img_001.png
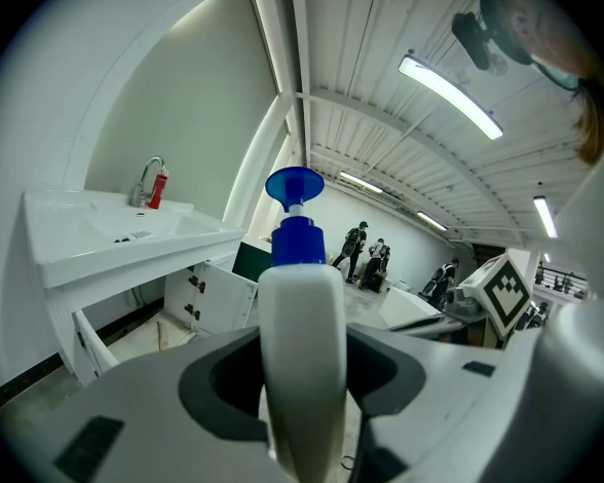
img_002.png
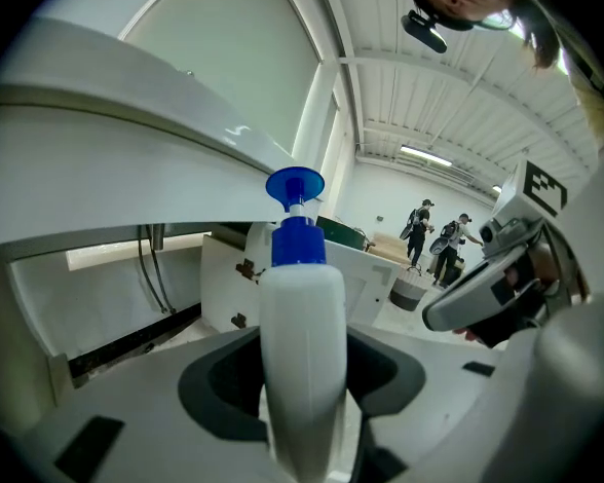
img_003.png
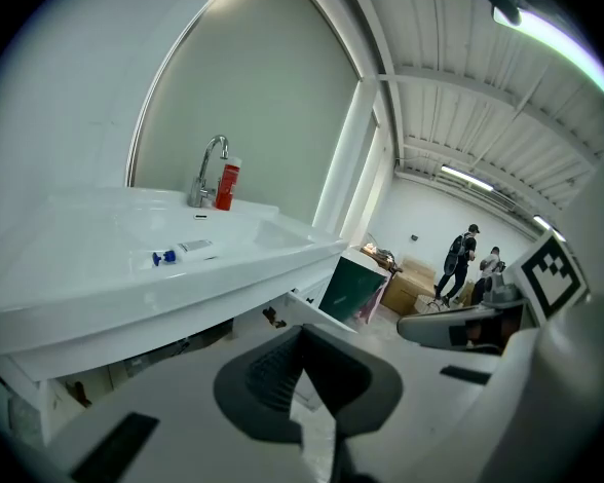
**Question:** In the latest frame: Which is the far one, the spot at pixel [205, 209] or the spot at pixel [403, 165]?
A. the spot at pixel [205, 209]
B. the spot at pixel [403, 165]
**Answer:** B. the spot at pixel [403, 165]

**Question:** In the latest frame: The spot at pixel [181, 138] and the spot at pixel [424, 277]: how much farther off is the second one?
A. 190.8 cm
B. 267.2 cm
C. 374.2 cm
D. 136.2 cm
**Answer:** D. 136.2 cm

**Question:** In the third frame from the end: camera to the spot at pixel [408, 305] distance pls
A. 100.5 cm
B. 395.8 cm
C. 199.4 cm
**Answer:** C. 199.4 cm

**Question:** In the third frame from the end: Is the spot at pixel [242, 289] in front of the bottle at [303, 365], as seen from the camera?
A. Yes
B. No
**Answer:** B. No

